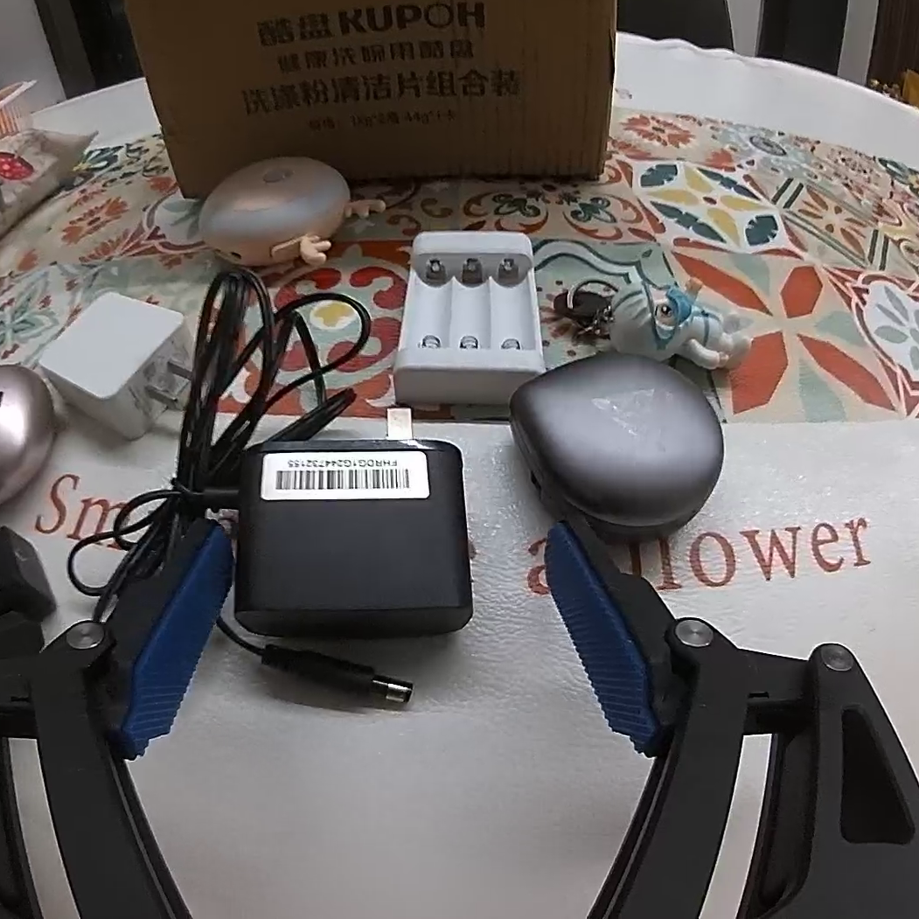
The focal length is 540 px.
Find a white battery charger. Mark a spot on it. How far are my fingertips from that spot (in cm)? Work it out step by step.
Where the fingertips would meet: pixel (390, 533), depth ≈ 12.9 cm
White battery charger: pixel (471, 325), depth ≈ 18.0 cm
Forward = object depth - fingertip depth = 18.0 - 12.9 = 5.1 cm
Right of the fingertips ≈ 2.8 cm
Down from the fingertips ≈ -5.6 cm
Distance = √(forward² + right² + down²) = √(5.1² + 2.8² + (-5.6)²) = 8.1 cm
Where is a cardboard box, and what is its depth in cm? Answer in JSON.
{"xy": [371, 72], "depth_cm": 22.3}
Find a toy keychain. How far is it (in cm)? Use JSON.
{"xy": [668, 325], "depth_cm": 15.2}
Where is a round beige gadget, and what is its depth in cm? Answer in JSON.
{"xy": [275, 207], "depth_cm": 21.2}
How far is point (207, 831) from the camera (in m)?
0.091
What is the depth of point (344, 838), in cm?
8.9
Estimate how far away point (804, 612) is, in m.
0.105
